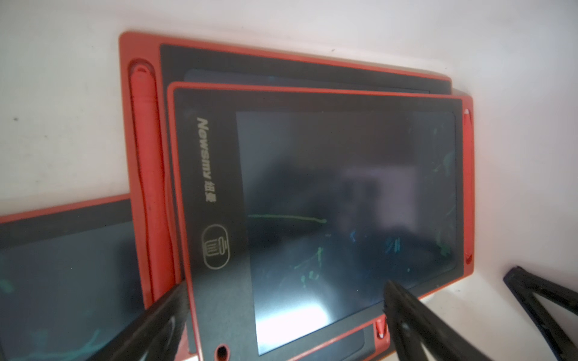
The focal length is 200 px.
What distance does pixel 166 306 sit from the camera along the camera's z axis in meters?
0.08

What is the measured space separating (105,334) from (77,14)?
0.433ft

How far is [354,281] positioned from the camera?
0.455 feet

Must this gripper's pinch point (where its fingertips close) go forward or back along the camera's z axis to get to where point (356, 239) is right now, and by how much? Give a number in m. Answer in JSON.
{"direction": "forward", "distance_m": 0.042}

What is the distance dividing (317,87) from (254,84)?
0.128 ft

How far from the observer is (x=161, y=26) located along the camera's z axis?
9.7 cm

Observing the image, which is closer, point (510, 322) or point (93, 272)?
point (93, 272)

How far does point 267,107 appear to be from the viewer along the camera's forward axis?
0.357 feet

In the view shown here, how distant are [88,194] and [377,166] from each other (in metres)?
0.16

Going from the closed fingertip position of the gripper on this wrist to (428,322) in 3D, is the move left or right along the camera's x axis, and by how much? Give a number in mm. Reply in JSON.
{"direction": "right", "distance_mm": 48}

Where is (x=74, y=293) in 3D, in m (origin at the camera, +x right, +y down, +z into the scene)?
(-0.094, 0.048, 0.089)

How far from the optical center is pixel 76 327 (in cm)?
9.0

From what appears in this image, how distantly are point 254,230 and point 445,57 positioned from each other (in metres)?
0.19

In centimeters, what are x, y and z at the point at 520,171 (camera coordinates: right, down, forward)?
(19.3, -0.4, 16.7)

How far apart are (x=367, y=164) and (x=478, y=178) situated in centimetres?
13.0

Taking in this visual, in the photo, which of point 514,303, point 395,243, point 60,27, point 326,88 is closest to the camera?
point 60,27

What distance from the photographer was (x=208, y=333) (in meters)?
0.10

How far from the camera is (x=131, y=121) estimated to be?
9.2cm

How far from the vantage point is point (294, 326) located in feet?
0.40

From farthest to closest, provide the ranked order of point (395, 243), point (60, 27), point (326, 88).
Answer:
1. point (395, 243)
2. point (326, 88)
3. point (60, 27)

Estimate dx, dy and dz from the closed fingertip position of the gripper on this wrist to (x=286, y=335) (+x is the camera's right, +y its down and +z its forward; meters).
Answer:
(0.000, 0.037, 0.024)

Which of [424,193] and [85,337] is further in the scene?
[424,193]

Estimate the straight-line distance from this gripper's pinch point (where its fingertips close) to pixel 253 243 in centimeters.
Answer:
2.9

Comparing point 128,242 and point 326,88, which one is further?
point 326,88

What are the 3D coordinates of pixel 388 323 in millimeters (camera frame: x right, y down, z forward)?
(47, 63, 94)

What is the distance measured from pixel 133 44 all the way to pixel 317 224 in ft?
0.41

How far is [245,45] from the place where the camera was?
0.355 feet
